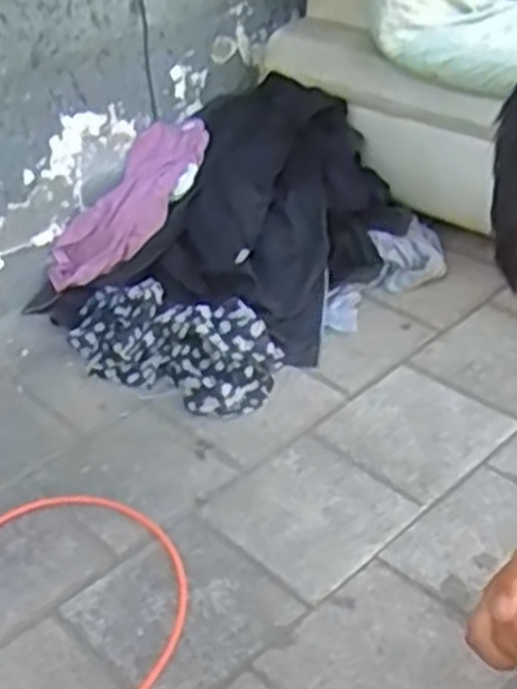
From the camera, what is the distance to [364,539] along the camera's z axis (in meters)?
1.197

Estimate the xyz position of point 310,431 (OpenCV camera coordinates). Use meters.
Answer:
(0.079, 0.136, 1.373)

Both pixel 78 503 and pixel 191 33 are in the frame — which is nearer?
pixel 78 503

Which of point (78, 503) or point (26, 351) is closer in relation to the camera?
point (78, 503)

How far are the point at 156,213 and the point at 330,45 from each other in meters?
0.479

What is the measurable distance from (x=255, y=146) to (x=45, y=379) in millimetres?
590

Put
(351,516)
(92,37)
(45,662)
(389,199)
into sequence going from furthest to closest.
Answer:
1. (389,199)
2. (92,37)
3. (351,516)
4. (45,662)

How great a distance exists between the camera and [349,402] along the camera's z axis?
1427 mm

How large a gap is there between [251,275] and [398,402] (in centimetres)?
32.5

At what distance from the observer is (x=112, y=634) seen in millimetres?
1077

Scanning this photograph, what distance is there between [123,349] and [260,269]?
273mm

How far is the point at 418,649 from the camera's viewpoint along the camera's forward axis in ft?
3.466

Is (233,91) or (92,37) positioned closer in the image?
(92,37)

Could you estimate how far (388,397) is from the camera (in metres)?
1.446

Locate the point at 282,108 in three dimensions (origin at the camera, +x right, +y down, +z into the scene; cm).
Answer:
(4.3, -44.3, 174.7)

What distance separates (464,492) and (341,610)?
0.269m

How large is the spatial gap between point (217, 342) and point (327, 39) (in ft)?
2.239

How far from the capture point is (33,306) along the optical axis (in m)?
1.580

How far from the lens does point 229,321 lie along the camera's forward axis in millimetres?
1484

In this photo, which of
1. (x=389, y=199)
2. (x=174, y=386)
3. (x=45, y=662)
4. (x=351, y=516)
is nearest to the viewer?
(x=45, y=662)

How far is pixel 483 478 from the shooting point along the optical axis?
127.3 centimetres

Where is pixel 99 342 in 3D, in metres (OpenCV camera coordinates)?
(-0.267, -0.002, 1.483)

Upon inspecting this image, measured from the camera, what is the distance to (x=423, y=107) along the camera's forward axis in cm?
171.2
